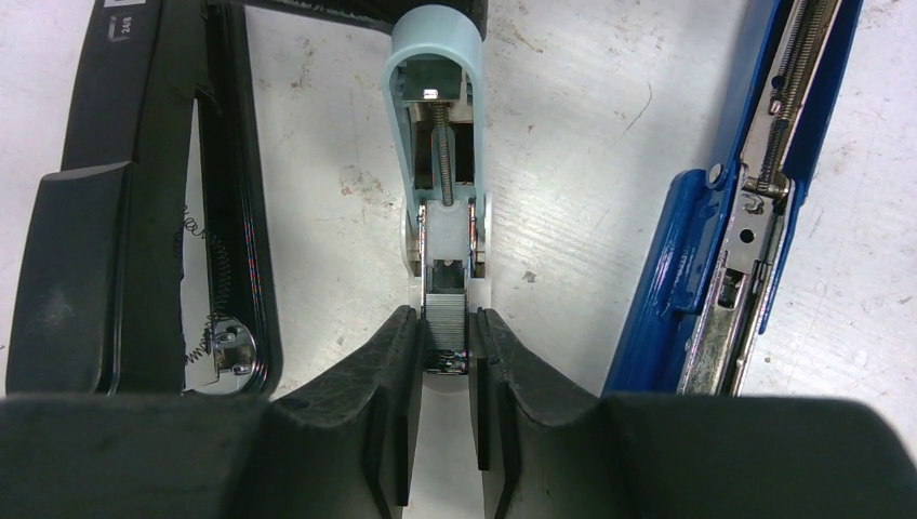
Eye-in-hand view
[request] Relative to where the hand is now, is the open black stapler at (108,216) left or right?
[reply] left
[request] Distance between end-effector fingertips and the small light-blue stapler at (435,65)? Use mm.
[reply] 76
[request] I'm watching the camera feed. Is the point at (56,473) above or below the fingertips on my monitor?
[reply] below
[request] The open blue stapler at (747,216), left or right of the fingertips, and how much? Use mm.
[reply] right 86
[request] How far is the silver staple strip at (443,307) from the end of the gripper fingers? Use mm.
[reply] 6
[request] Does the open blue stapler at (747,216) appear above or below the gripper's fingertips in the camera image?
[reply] above
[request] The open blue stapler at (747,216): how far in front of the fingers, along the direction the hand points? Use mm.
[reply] 11
